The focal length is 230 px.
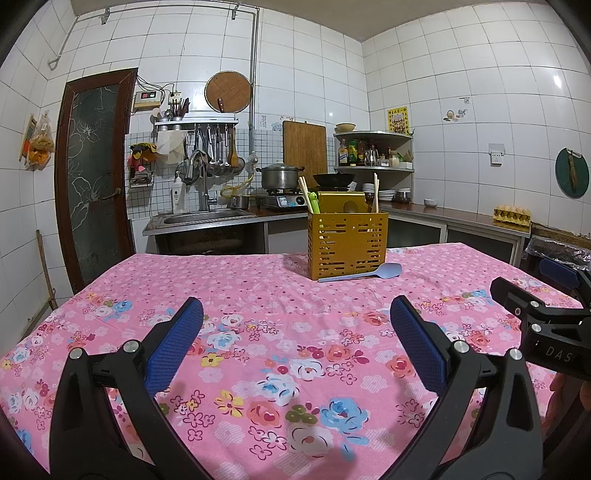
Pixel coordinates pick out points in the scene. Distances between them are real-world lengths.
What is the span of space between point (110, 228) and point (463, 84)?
2977mm

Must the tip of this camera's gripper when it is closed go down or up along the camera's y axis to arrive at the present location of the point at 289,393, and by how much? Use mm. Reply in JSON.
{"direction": "down", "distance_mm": 115}

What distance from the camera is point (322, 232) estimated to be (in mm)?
422

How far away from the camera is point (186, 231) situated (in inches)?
40.81

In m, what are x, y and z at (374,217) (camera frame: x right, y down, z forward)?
(0.152, -0.034, 0.421)

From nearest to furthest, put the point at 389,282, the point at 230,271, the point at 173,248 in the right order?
the point at 389,282 < the point at 230,271 < the point at 173,248

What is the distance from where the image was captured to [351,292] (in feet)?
1.242

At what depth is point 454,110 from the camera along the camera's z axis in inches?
53.82

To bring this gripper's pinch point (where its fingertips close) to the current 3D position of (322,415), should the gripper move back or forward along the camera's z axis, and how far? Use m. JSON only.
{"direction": "forward", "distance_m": 0.021}

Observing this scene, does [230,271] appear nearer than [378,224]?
No

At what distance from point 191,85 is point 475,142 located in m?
2.232

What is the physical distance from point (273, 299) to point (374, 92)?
2.556 meters

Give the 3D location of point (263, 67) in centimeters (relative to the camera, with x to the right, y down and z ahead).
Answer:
(-26.8, -140.8, 151.9)

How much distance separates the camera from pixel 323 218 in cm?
41.4

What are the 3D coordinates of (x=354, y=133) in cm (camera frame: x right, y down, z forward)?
(53.3, -92.0, 188.0)

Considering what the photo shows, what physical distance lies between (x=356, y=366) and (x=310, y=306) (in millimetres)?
141

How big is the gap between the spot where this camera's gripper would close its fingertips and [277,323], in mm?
190

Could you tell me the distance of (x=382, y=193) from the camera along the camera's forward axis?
2071mm

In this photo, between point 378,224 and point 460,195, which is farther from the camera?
point 460,195

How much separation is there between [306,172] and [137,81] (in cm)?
159.0

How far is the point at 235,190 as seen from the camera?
158.5 centimetres

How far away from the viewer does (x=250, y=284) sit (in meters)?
0.408

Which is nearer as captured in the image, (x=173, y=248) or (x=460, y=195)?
(x=173, y=248)

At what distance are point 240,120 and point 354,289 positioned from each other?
1.583 metres

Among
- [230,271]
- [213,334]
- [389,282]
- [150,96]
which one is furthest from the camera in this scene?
[150,96]

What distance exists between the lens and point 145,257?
0.524 m

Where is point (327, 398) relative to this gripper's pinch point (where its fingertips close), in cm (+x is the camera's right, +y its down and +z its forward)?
(3.0, 11.7, 4.0)
